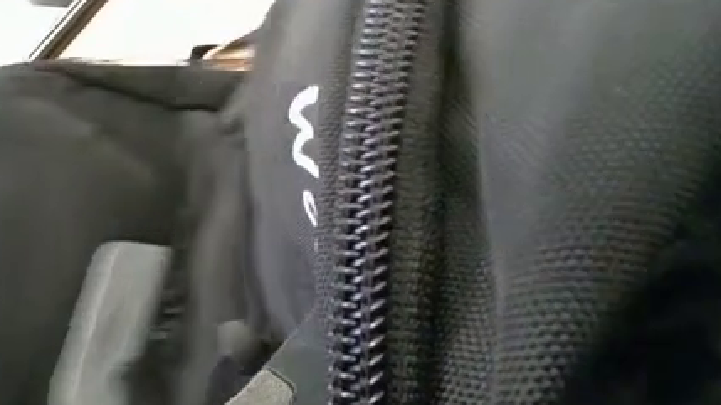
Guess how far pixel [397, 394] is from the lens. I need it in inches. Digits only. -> 2.6
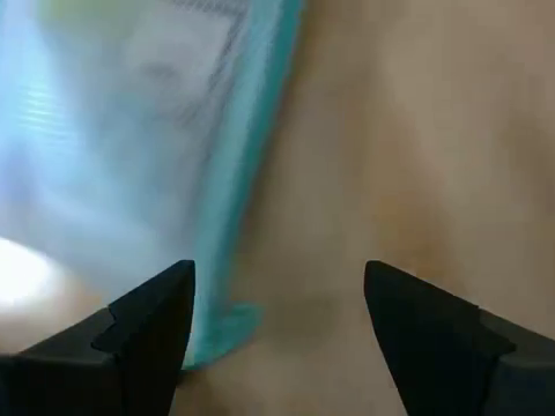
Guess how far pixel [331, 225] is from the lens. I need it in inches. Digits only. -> 6.6
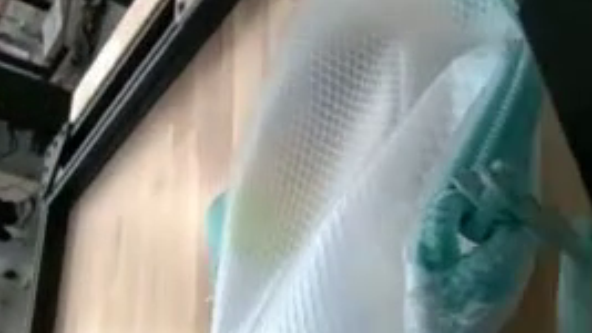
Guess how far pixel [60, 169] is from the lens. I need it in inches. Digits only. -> 29.1
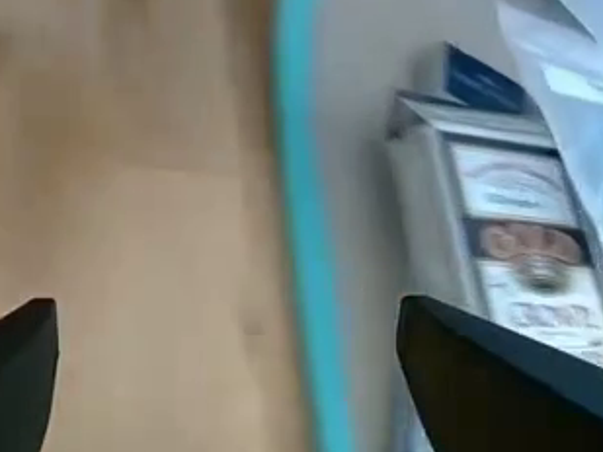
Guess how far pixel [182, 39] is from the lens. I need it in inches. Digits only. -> 8.3
